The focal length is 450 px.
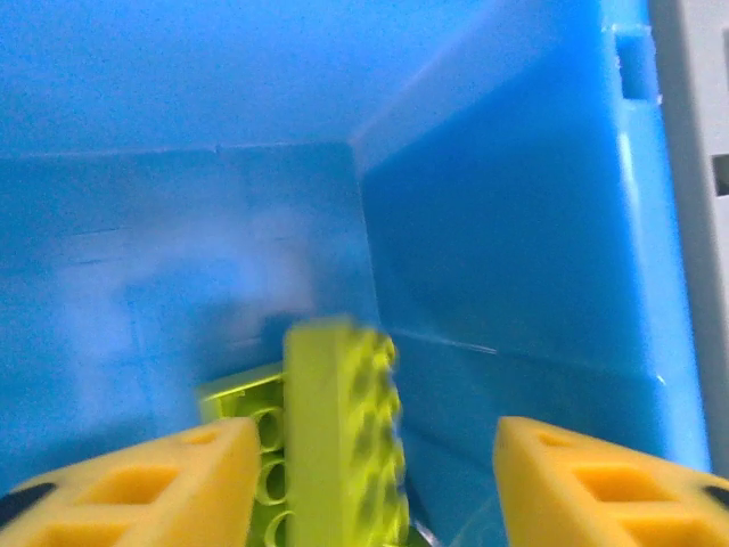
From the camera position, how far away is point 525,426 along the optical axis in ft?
0.272

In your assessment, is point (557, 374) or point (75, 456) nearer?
point (557, 374)

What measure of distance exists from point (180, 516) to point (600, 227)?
79 millimetres

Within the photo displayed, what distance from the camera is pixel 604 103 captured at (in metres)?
0.072

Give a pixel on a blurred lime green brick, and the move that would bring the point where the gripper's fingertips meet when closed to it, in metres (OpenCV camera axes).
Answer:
[341, 431], offset (-0.009, 0.006, 0.023)

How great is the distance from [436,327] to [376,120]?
68mm

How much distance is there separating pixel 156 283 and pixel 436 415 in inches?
3.85

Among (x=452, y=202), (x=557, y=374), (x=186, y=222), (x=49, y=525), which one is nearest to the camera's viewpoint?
(x=49, y=525)

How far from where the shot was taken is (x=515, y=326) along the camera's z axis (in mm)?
100

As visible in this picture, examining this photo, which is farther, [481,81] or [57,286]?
[57,286]

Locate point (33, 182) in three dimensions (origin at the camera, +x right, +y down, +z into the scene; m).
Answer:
(-0.098, -0.027, 0.128)

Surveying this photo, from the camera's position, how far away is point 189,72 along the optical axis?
0.101 m

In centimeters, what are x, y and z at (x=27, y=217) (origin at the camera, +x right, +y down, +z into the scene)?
(-10.0, -1.7, 12.9)

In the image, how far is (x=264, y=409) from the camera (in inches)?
5.05

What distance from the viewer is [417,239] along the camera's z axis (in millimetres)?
133

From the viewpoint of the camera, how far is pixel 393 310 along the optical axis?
155mm

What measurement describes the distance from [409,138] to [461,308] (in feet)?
0.166

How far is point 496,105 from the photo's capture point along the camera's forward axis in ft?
0.307
